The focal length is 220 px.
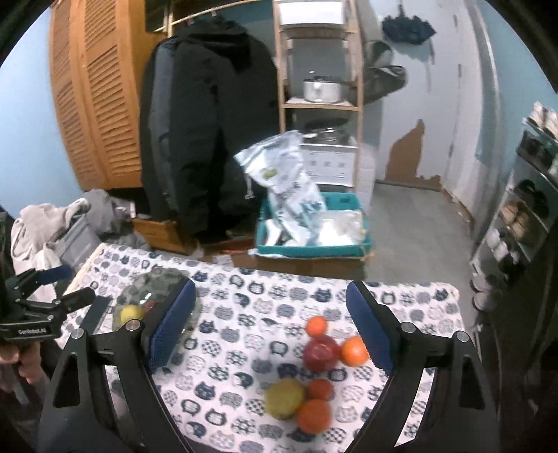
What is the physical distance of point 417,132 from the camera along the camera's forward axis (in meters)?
1.23

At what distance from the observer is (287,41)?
73.2 cm

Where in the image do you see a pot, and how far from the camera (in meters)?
(321, 91), 0.656 meters

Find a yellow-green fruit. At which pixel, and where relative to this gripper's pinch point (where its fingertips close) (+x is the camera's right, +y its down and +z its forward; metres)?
[284, 398], offset (0.022, 0.235, 0.127)

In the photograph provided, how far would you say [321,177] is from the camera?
80.3 centimetres

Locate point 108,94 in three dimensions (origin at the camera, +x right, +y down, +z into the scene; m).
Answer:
(-0.668, -0.543, 0.576)

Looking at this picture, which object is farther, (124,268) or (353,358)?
(124,268)

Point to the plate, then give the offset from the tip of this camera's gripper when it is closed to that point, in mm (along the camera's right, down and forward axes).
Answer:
[157, 282], offset (-313, 122, 394)

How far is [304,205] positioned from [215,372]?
0.54 meters

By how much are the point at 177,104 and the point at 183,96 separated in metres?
0.03

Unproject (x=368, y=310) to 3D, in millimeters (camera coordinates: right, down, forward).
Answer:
(45, 39, 85)

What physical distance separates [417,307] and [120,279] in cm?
81.8

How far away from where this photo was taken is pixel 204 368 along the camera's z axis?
328mm

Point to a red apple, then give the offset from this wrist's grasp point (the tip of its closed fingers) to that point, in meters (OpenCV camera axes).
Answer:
[321,353], offset (0.088, 0.184, 0.187)

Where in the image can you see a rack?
(523, 208)

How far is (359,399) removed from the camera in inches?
10.65

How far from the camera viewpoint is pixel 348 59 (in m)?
0.73

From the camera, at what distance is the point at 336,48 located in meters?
0.71

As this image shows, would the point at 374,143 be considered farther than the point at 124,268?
Yes

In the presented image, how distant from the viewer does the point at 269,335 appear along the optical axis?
0.40 meters

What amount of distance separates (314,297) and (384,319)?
15.68 inches

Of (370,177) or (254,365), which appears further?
(370,177)
